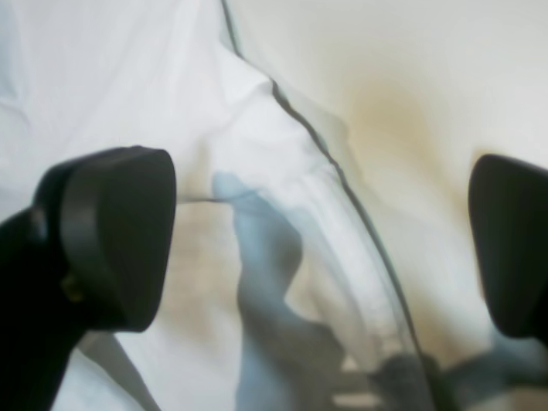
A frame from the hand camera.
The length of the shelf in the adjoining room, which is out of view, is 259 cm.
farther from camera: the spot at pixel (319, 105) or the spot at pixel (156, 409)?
The spot at pixel (156, 409).
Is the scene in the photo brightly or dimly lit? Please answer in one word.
Brightly
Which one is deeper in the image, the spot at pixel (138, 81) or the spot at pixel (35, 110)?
The spot at pixel (35, 110).
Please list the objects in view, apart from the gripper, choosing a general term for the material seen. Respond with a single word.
Fabric
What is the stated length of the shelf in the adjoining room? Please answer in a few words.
259 cm
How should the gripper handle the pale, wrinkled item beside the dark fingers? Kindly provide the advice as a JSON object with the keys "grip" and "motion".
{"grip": "pinch a raised fold gently", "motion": "lift slowly to avoid snagging"}
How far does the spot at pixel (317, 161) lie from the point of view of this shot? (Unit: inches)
Approximately 6.0 inches.
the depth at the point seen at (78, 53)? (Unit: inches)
Approximately 9.0 inches.
